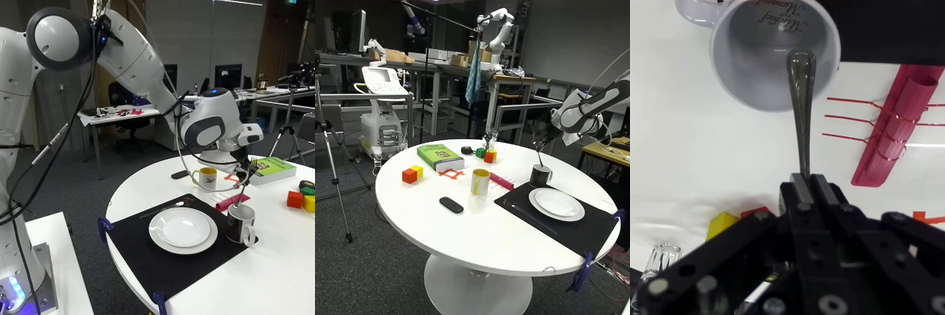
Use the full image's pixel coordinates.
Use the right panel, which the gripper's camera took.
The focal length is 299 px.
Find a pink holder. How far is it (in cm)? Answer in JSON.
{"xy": [900, 126], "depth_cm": 32.6}
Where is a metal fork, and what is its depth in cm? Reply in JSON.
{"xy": [801, 100], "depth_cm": 18.1}
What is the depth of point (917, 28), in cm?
27.5
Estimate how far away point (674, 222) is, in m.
0.556
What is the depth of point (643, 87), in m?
0.351
